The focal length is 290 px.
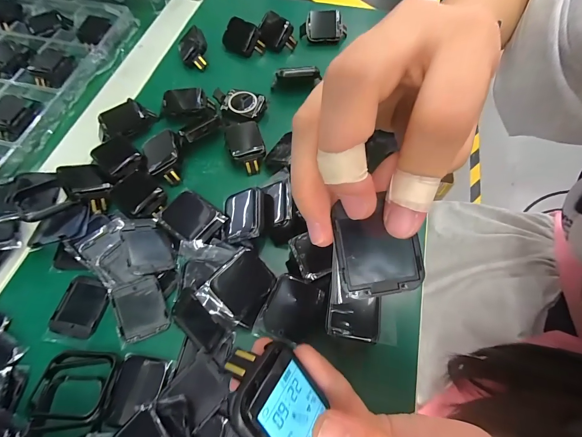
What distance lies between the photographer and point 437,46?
97 millimetres

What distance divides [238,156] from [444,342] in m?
0.316

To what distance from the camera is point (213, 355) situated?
0.615 ft

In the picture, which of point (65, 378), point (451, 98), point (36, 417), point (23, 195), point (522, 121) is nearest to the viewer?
point (451, 98)

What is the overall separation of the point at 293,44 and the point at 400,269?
302mm

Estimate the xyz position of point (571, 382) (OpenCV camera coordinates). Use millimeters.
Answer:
(177, 104, 180)

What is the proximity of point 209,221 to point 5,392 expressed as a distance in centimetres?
15.8

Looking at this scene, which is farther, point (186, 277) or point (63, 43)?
point (63, 43)

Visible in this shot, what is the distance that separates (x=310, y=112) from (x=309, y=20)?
0.293 metres

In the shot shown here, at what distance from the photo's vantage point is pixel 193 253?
208 millimetres

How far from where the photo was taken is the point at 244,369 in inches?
4.36

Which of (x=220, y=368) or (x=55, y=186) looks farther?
(x=55, y=186)

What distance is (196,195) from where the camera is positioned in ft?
0.758

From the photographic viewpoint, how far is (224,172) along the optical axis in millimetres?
260

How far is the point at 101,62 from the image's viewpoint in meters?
0.322

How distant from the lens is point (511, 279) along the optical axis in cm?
30.9

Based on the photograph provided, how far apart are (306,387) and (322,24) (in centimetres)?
35.5

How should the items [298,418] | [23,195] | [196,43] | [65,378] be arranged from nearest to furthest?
[298,418] → [65,378] → [23,195] → [196,43]

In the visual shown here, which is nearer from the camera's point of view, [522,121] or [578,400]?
[578,400]

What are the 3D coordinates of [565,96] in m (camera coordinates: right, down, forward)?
(0.227, -0.101, 0.237)

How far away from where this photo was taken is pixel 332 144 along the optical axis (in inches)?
3.54

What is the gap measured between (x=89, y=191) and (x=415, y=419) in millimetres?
266

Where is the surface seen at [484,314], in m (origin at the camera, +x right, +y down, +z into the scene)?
(0.215, 0.106, 0.318)
